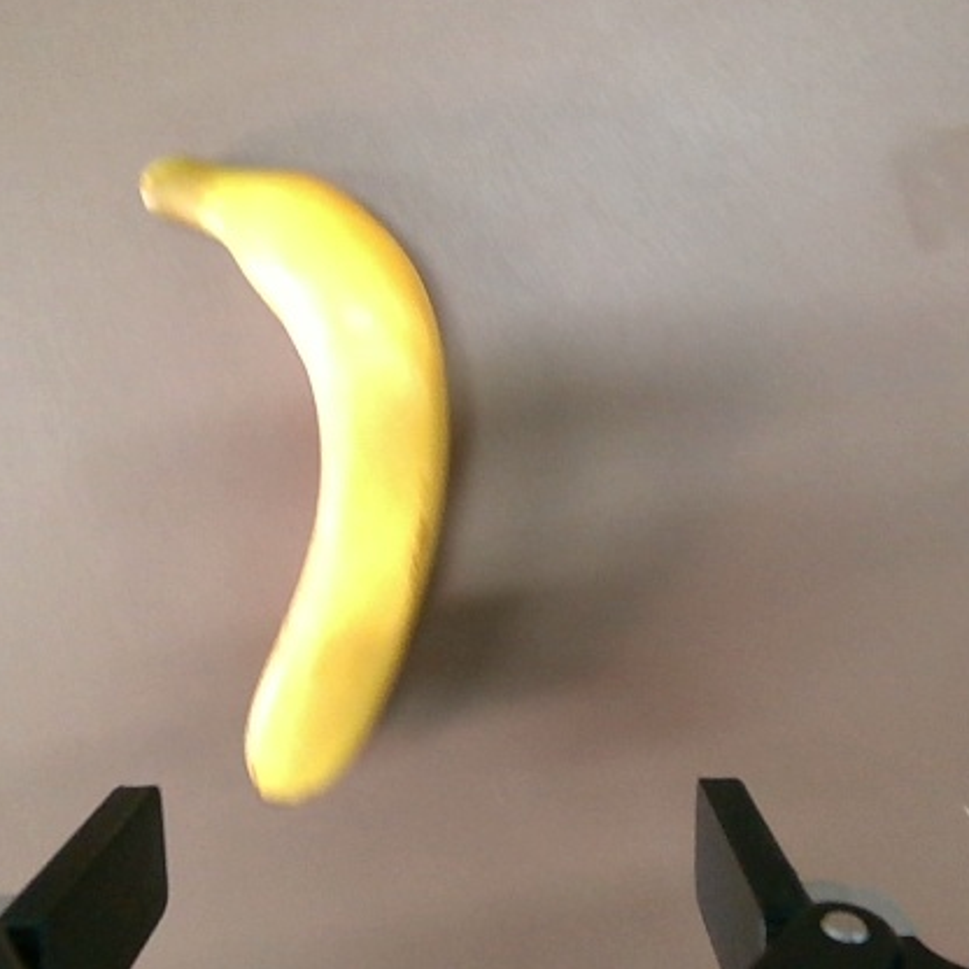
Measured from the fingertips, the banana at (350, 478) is 9.9 cm away.
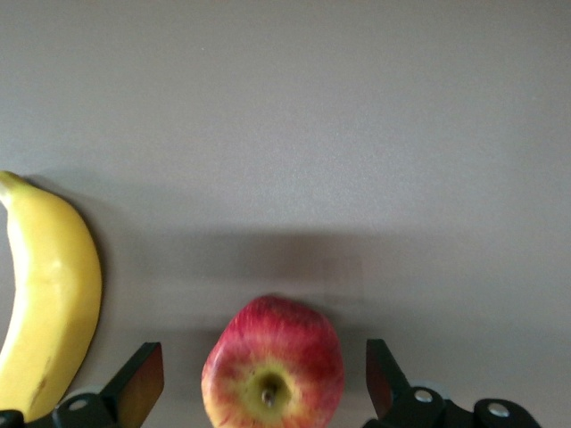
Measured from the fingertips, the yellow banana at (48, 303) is 12.3 cm away.
